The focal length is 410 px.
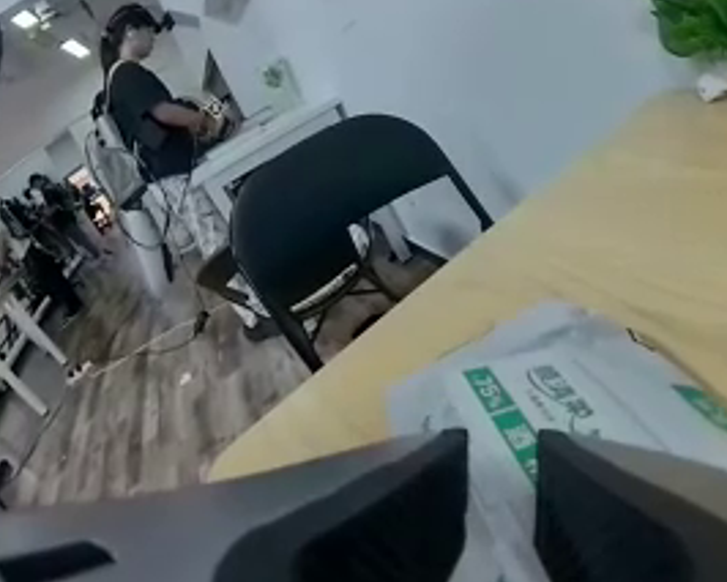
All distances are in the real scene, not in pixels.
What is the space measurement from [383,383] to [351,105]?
1.410 metres

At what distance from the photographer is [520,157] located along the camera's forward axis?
0.783 metres

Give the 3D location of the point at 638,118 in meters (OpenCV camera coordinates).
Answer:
(0.298, -0.192, 0.362)

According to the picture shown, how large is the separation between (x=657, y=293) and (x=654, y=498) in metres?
0.181

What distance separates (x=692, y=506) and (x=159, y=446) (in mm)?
2072

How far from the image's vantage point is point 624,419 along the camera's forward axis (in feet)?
0.413

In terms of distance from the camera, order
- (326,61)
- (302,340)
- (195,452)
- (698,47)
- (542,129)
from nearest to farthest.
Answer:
(698,47)
(542,129)
(302,340)
(326,61)
(195,452)

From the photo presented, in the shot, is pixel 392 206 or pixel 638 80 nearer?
pixel 638 80

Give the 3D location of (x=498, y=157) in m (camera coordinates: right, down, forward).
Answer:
(0.293, -0.300, 0.857)

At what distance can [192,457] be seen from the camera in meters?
1.619

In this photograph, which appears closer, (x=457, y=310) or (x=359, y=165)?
(x=457, y=310)

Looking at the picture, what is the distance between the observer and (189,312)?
2.779 meters

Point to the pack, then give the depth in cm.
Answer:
(619, 381), 13.8 cm

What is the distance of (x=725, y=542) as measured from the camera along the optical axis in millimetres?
47

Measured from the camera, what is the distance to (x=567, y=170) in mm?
360

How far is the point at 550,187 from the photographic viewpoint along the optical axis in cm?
35.1

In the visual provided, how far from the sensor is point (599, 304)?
0.727 feet

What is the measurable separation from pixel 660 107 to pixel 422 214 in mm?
1228
